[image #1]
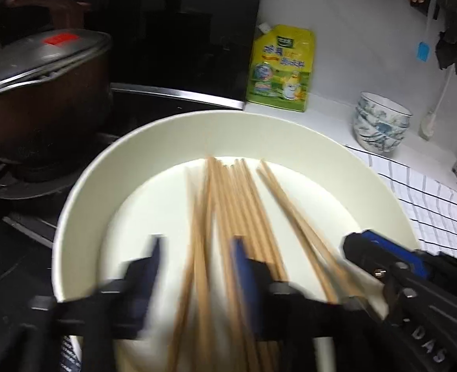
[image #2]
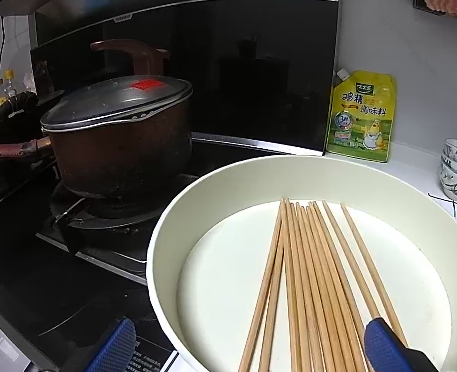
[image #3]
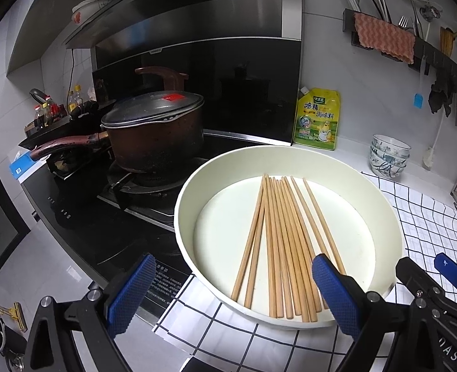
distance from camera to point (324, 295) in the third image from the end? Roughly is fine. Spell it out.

seven inches

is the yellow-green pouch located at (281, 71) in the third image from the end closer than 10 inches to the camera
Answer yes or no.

no

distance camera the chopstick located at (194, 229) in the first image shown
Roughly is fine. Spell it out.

eight inches

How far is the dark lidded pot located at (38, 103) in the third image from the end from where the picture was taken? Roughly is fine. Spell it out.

six inches

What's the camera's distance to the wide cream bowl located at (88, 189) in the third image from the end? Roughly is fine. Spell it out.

six inches

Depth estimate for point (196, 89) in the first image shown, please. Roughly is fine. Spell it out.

eighteen inches

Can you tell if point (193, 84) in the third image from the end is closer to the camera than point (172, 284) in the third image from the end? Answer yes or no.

no

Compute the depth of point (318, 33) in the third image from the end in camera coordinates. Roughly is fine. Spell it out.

sixteen inches

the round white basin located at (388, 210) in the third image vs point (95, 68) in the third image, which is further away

point (95, 68) in the third image

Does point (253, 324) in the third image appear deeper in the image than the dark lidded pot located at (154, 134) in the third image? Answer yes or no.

no

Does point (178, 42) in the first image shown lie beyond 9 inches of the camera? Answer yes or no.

yes

